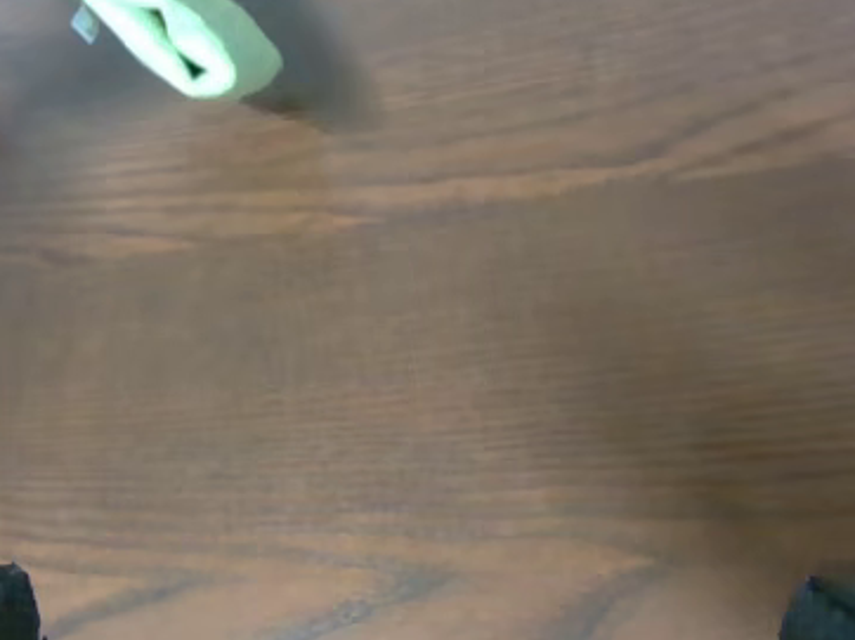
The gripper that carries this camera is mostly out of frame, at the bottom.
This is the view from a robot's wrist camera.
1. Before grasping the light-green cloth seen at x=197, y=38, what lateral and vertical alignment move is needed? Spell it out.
left by nine centimetres, then up by six centimetres
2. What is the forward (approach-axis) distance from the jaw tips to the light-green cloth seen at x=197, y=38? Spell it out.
twenty-eight centimetres
